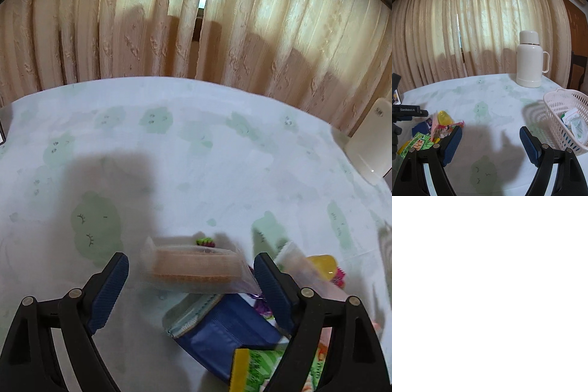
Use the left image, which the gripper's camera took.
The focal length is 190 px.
* **sensor-to-pixel <47, 250> distance (centimeters):** 11.3
* **pixel <135, 194>/the worktop at <192, 150> closer to camera:** pixel <135, 194>
* **pixel <230, 49> distance from viewpoint (centimeters):** 48.7
